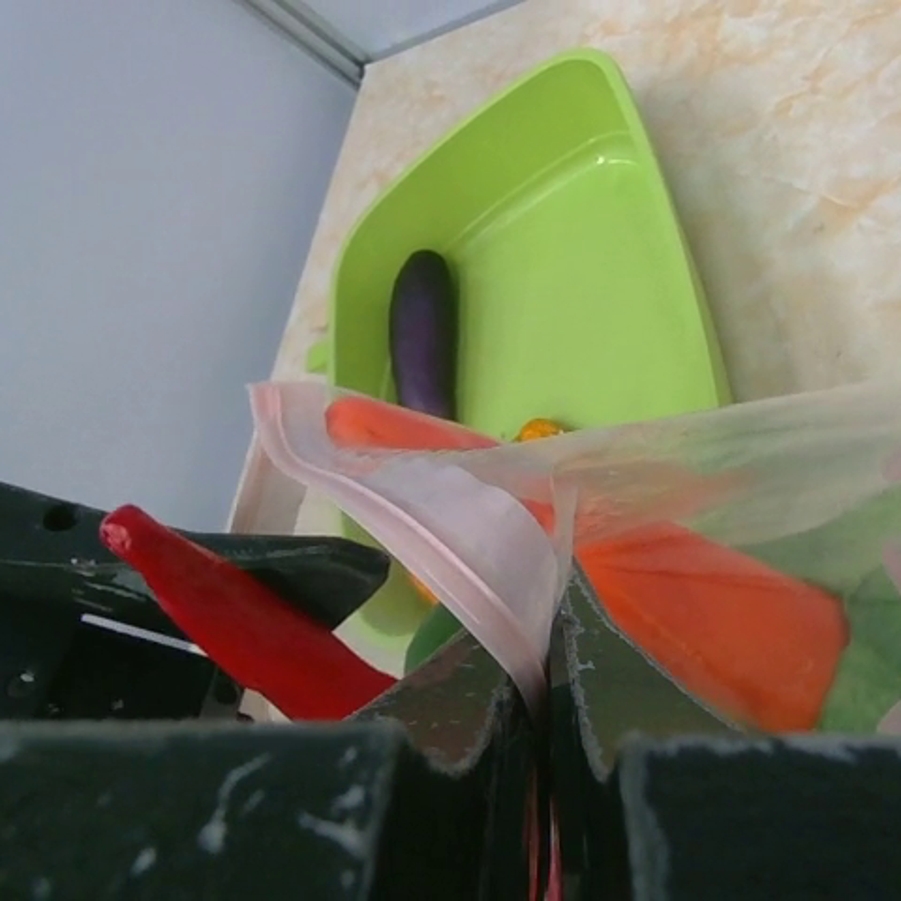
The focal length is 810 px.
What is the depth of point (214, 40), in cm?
79.6
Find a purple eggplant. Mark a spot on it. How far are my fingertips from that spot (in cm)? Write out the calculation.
Where the fingertips would meet: pixel (545, 568), depth ~ 14.9 cm
Purple eggplant: pixel (425, 286), depth ~ 61.8 cm
Forward = object depth - fingertip depth = 61.8 - 14.9 = 46.9 cm
Right of the fingertips ~ -10.4 cm
Down from the fingertips ~ -15.0 cm
Distance = sqrt(forward**2 + right**2 + down**2) = sqrt(46.9**2 + (-10.4)**2 + (-15.0)**2) = 50.3 cm
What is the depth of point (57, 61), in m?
0.691
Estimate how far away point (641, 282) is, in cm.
53.3
